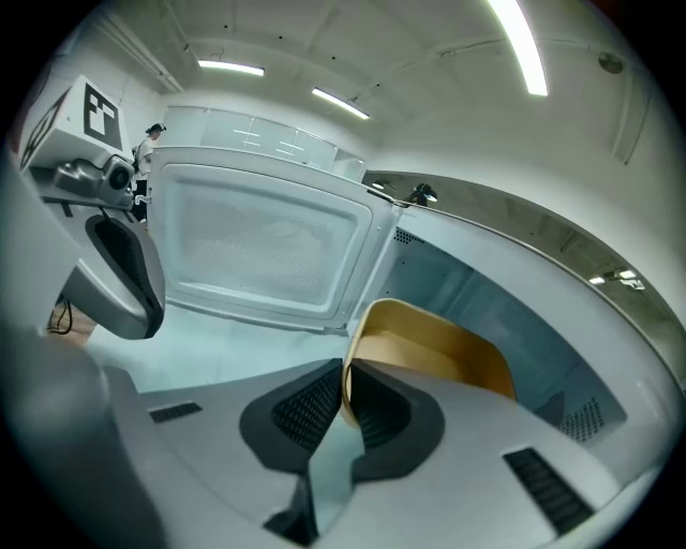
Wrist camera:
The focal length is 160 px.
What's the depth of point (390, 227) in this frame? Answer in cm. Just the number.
21.3
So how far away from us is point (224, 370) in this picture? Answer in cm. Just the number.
16.9
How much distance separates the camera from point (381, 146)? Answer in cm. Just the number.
378.8
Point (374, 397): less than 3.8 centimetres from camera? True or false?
false
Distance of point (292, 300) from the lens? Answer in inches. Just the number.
10.2
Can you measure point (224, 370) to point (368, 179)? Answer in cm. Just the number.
572.7
